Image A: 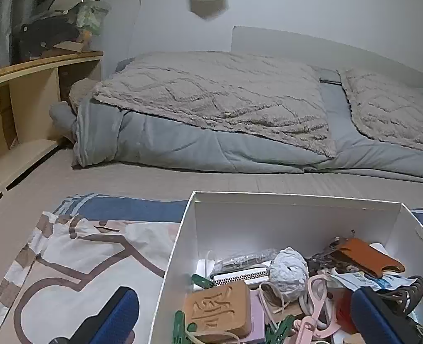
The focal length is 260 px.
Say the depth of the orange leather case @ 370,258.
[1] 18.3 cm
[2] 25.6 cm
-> [2] 25.6 cm
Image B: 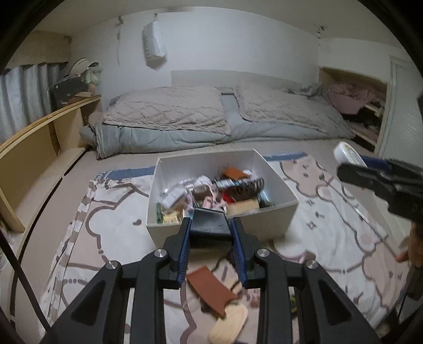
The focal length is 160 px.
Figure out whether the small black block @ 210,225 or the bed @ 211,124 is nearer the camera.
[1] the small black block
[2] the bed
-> [1] the small black block
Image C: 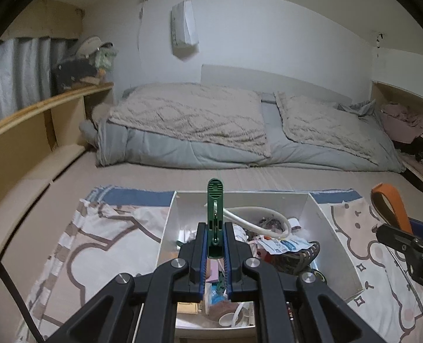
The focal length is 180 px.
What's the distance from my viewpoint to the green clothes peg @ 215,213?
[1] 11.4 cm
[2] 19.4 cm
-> [1] 11.4 cm
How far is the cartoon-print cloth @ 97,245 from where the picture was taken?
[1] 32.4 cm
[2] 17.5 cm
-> [1] 32.4 cm
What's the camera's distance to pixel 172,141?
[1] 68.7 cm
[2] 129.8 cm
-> [1] 68.7 cm
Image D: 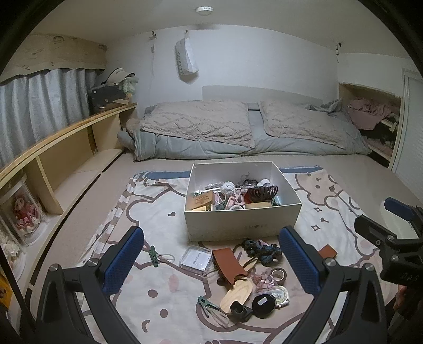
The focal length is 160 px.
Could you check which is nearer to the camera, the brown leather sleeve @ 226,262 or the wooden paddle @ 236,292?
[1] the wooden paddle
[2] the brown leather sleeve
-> [1] the wooden paddle
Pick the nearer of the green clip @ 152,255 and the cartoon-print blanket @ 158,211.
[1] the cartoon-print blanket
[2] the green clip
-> [2] the green clip
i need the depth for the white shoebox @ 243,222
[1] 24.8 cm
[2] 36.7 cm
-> [2] 36.7 cm
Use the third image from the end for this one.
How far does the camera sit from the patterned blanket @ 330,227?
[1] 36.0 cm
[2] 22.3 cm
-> [1] 36.0 cm
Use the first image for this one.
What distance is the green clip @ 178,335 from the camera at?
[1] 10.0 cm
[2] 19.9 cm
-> [2] 19.9 cm
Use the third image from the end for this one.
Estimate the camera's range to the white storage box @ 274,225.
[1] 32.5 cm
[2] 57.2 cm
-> [1] 32.5 cm
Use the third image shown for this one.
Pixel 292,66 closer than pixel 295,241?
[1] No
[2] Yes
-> [1] No
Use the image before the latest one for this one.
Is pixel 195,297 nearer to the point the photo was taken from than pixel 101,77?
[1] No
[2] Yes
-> [2] Yes
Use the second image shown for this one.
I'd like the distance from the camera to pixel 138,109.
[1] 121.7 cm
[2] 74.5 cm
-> [2] 74.5 cm
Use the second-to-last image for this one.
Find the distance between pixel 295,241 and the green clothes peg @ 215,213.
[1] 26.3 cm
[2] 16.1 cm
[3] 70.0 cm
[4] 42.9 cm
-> [1] 26.3 cm
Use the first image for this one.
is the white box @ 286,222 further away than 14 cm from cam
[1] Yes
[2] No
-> [1] Yes
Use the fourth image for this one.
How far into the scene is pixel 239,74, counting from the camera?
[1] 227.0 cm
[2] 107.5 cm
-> [2] 107.5 cm
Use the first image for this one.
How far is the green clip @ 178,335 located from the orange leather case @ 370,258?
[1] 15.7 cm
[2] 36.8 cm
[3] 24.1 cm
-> [3] 24.1 cm
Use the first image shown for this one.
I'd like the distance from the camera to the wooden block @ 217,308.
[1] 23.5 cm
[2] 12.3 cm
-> [1] 23.5 cm
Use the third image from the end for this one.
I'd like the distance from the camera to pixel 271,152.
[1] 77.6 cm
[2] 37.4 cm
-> [1] 77.6 cm
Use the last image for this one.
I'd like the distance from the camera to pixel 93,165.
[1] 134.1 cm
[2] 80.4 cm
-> [2] 80.4 cm
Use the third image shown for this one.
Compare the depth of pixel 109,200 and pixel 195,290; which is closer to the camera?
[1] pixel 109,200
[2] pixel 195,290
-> [2] pixel 195,290
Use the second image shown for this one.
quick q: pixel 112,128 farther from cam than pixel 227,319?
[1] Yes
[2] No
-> [1] Yes
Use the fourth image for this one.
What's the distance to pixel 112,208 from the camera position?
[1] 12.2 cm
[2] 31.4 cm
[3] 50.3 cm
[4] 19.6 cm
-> [3] 50.3 cm
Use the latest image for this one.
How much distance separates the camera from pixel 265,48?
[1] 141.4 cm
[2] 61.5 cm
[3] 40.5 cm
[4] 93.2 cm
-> [4] 93.2 cm
